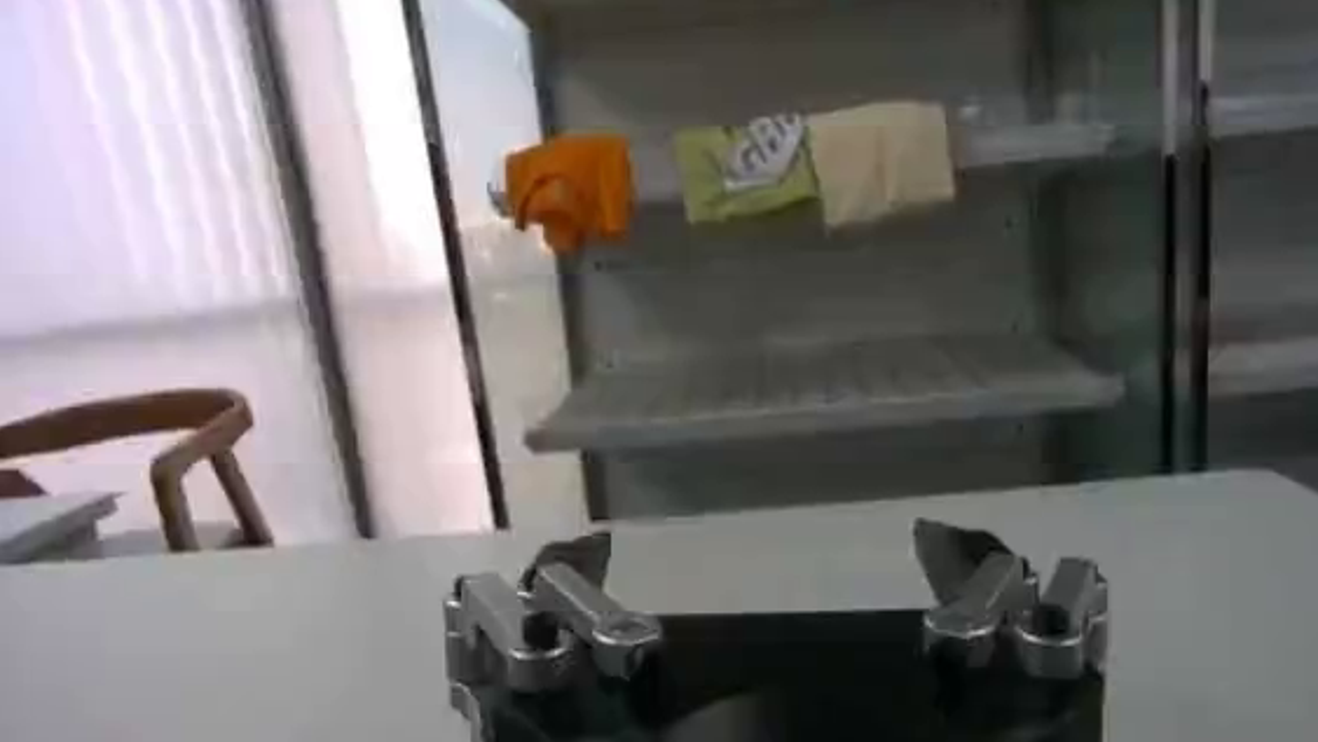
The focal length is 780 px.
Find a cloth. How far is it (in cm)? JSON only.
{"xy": [879, 143], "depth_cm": 107.9}
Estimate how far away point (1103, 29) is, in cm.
110.1
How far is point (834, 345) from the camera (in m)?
1.51
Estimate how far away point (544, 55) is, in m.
1.47
